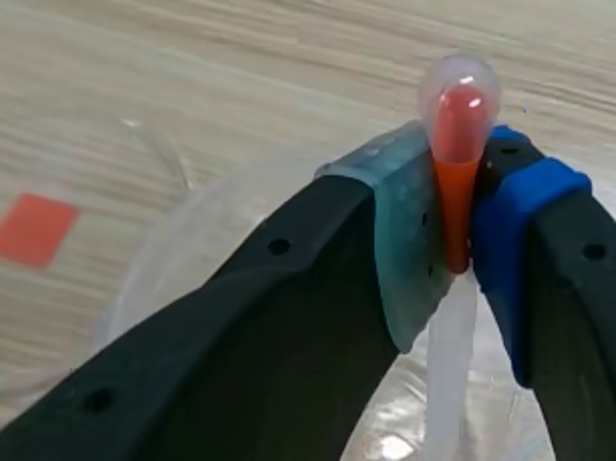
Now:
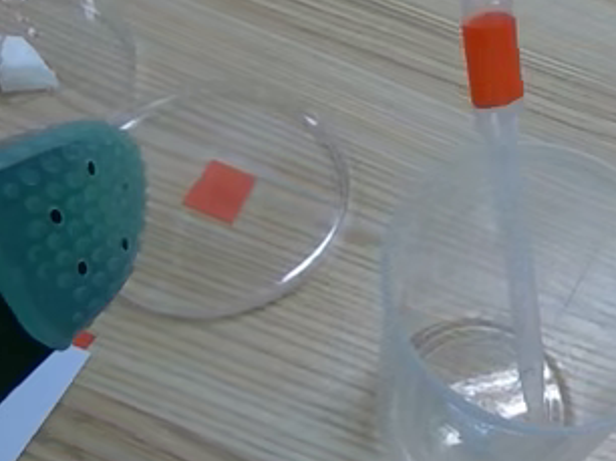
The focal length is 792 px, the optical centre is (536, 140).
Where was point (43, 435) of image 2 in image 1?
out of view
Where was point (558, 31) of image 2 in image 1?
out of view
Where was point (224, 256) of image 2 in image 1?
[36, 310]
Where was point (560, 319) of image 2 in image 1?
[455, 339]
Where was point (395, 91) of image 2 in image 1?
[253, 83]
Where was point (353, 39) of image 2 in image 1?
[201, 26]
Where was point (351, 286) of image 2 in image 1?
hidden
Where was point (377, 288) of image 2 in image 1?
hidden
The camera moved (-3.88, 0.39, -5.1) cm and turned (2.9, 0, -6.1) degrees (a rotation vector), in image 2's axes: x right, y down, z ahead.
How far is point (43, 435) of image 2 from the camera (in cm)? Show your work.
Same point in image 1: out of view, so can't triangulate
Estimated depth ≈ 22.3 cm
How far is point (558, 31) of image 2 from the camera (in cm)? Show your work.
Same point in image 1: out of view, so can't triangulate
Estimated depth ≈ 37.3 cm
